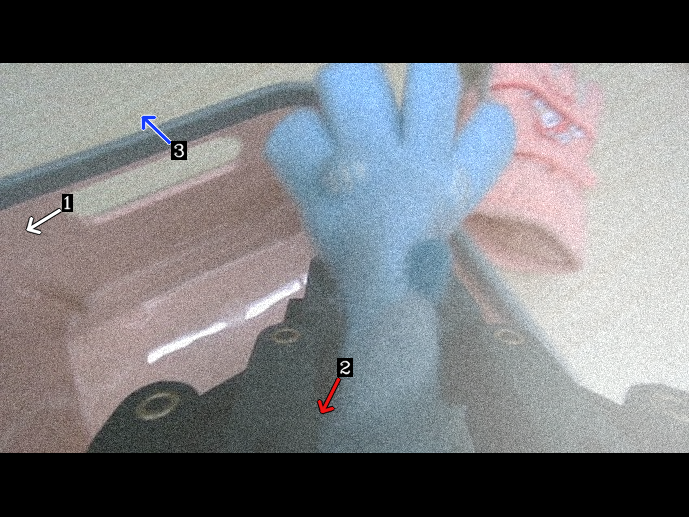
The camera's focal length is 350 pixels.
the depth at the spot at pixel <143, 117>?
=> The distance between the lens and the spot at pixel <143, 117> is 26.3cm.
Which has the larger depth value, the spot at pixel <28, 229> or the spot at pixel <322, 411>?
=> Of the pair the spot at pixel <28, 229> and the spot at pixel <322, 411>, the one farther out is the spot at pixel <28, 229>.
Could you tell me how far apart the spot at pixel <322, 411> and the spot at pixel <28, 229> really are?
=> A string stretched from the spot at pixel <322, 411> to the spot at pixel <28, 229> would measure 15.7cm.
